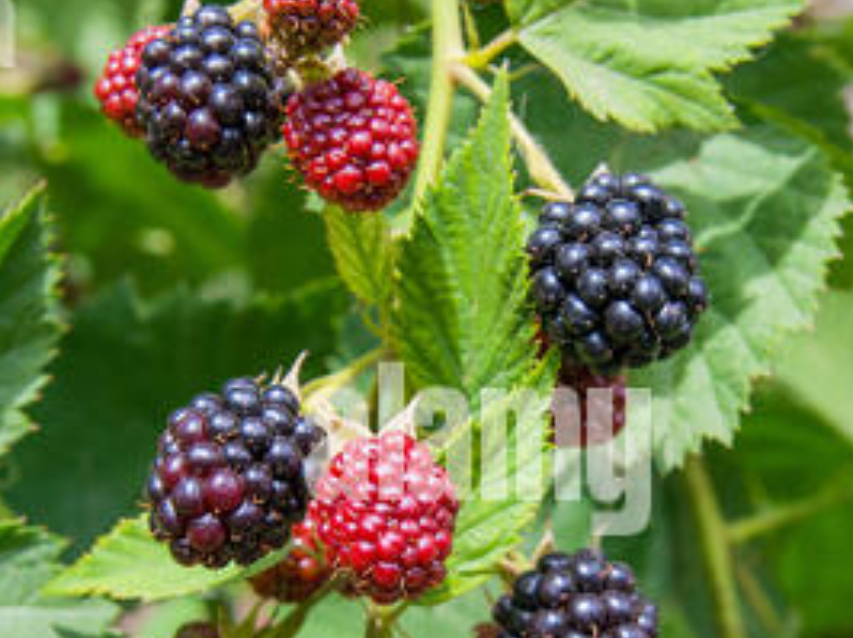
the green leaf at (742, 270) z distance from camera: 298 mm
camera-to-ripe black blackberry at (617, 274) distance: 246 mm
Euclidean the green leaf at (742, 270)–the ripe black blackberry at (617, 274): 57 mm
